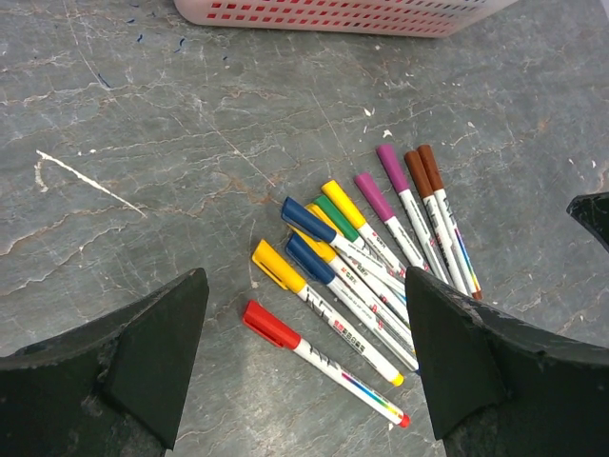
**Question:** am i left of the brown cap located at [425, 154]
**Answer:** yep

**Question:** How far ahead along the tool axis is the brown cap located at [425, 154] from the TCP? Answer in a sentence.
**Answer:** Along the gripper's pointing direction, the brown cap located at [425, 154] lies ahead of the fingertips by 174 mm.

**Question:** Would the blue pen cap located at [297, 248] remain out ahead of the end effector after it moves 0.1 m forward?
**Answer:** nope

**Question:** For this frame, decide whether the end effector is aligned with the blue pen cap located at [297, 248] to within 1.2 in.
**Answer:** nope

